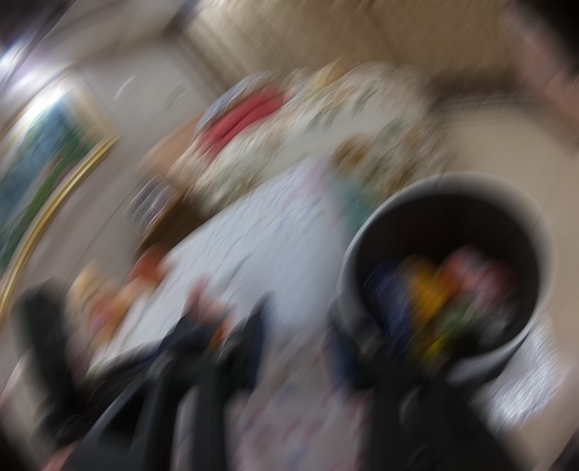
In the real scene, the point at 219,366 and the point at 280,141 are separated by 97.9 centimeters, point to point.
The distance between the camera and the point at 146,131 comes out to 141.0 centimeters.
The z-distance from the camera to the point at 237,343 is 8.2 centimeters.
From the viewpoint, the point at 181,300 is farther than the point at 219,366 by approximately 26.0 centimeters.
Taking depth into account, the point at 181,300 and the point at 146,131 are 188.1 centimeters apart.
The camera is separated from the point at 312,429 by 10.8 centimeters.
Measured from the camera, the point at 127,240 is 134.9 centimeters away.
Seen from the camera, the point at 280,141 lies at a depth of 90.1 centimeters.
